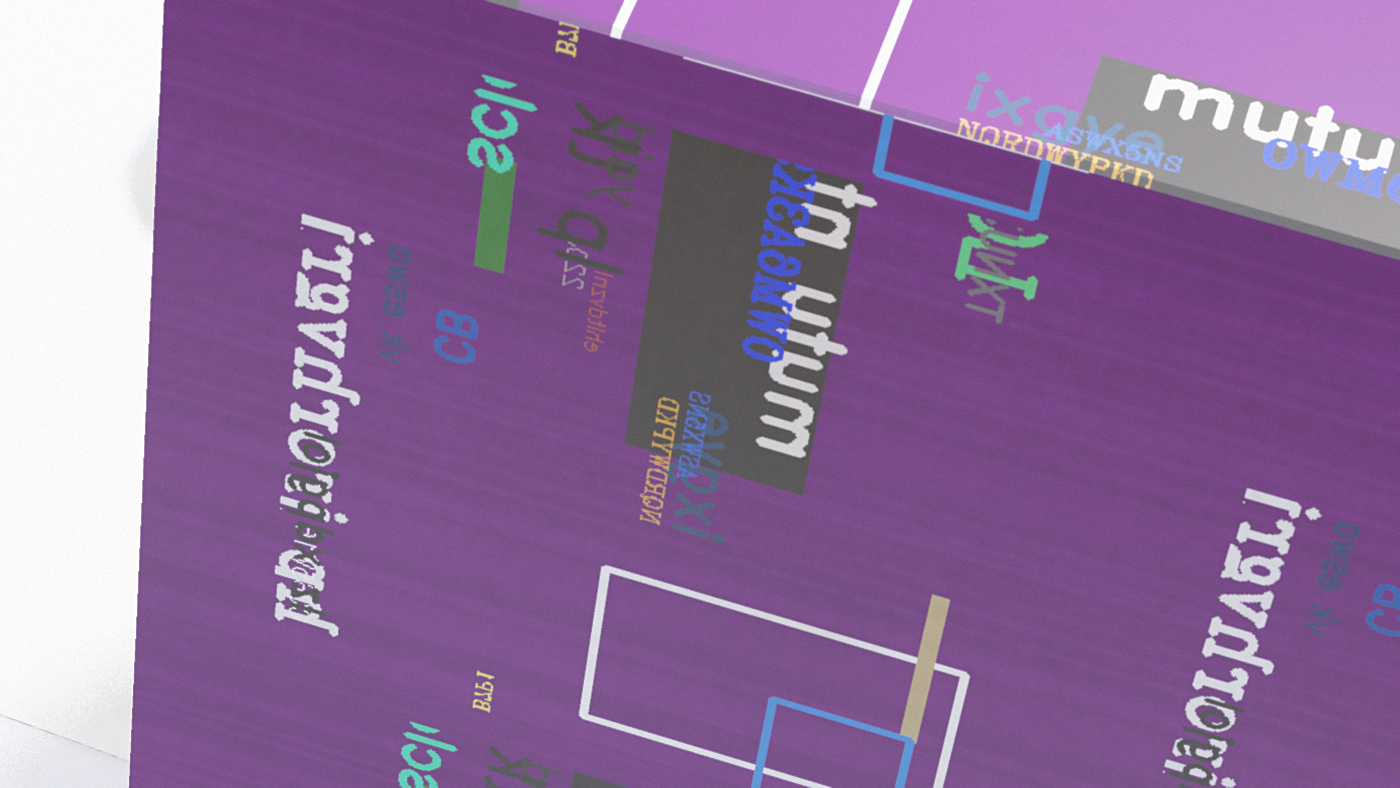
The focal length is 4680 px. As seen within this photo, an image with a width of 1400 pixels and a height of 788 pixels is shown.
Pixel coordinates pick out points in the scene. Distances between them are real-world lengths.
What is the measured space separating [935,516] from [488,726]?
0.081m

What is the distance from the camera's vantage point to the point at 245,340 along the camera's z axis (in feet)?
1.886

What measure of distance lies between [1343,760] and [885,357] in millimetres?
79

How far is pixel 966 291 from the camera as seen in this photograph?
1.755 ft

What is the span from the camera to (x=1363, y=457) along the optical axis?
535 millimetres

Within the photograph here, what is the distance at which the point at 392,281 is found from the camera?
56.0 cm

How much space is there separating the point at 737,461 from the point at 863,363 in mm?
26

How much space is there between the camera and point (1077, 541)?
558 millimetres

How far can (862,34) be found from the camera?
52.7 cm

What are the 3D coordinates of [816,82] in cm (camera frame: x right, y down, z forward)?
(1.3, -3.5, 52.1)

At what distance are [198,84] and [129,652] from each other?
1.048 ft

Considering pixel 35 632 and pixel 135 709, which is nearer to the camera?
pixel 135 709

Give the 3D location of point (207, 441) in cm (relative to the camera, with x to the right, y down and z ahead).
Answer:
(-6.2, 0.6, 59.0)

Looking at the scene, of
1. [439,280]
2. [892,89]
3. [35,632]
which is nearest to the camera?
[892,89]

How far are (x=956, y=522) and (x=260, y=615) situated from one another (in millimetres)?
102

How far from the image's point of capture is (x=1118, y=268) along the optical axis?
0.526 m

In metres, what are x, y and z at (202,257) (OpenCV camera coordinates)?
(-0.060, -0.017, 0.567)

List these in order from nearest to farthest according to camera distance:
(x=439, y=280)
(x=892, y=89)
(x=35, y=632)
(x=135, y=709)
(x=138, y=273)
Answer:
(x=892, y=89) → (x=439, y=280) → (x=135, y=709) → (x=35, y=632) → (x=138, y=273)

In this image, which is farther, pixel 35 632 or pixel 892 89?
pixel 35 632

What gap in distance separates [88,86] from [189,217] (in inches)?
15.67

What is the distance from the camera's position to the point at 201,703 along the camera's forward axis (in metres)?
0.626

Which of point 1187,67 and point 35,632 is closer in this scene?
point 1187,67

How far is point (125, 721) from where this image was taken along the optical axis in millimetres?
841
